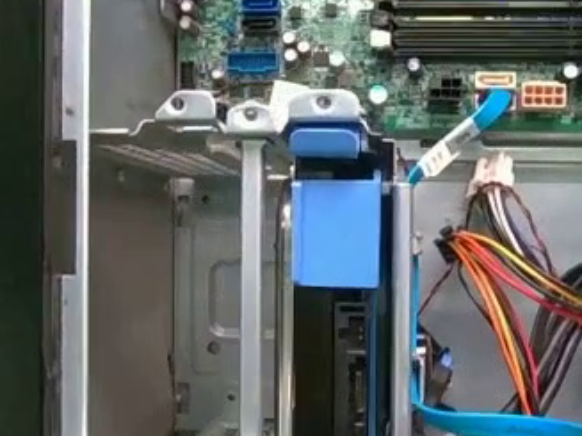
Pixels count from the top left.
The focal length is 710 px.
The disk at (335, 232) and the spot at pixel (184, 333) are 18 centimeters apart.
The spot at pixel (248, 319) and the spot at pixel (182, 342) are 16 centimeters apart.
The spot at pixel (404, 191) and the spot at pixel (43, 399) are 10 centimeters apart.
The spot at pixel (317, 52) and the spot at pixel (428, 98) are 5 centimeters apart.
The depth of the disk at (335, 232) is 18 centimeters.
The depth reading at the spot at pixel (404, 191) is 18 centimeters.
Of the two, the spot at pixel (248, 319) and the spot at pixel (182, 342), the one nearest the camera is the spot at pixel (248, 319).
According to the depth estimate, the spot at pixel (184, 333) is 34 centimeters from the camera.
